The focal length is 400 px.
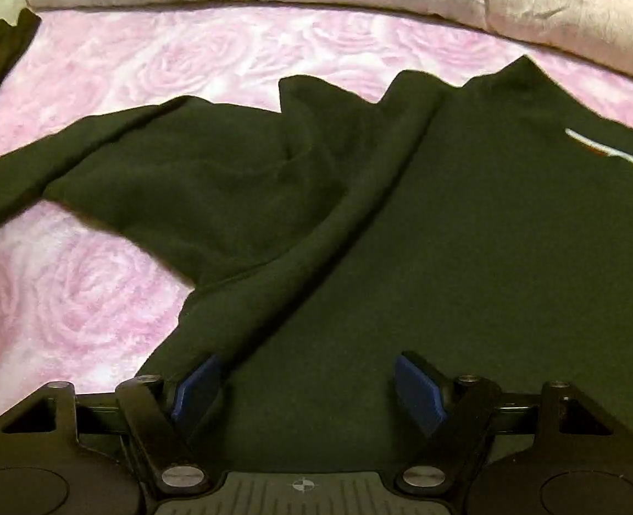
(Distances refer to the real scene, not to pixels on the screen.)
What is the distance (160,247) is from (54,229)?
0.11 meters

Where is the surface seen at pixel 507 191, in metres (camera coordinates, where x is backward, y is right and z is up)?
(-0.211, 0.110, 0.038)

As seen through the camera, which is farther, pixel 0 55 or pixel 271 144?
pixel 0 55

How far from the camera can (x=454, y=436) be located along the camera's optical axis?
0.214 ft

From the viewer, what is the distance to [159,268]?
218mm

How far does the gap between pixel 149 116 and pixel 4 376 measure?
21.5 centimetres

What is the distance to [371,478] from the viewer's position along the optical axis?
5.4cm

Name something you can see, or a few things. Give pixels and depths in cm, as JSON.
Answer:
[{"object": "pink rose-print blanket", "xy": [205, 61], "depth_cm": 33.3}]

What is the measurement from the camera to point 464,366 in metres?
0.17

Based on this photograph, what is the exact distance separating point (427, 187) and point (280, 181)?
3.35 inches

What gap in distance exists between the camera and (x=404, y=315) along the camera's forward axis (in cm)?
18.2

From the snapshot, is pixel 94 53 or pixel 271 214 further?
pixel 94 53

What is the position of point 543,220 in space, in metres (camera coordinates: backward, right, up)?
(-0.199, 0.126, 0.021)

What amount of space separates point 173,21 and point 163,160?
10.41 inches

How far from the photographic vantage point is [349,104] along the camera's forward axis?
0.26m

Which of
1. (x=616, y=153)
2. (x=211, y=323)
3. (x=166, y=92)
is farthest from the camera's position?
(x=166, y=92)

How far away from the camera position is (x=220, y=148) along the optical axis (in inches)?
10.09

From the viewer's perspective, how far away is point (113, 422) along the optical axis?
0.07m
